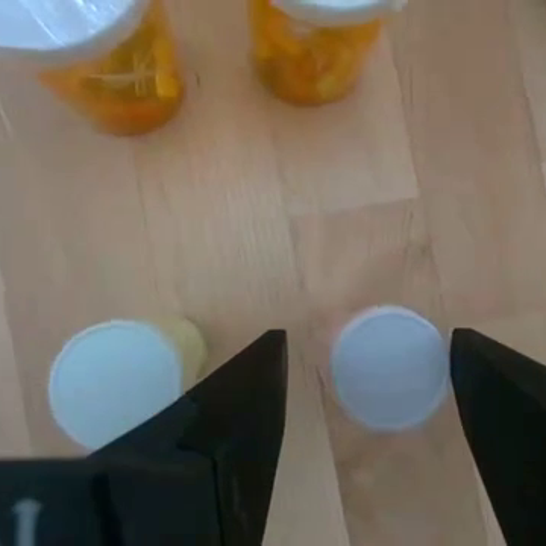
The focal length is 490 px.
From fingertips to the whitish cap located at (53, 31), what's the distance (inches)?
3.7 in.
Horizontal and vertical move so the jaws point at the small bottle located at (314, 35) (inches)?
0.6 in left / 2.7 in up.
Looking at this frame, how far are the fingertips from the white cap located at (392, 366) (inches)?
0.2 in.
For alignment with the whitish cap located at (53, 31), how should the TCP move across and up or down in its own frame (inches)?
2.6 in left / 2.6 in up.
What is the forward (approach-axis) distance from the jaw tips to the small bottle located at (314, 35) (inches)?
1.5 in.
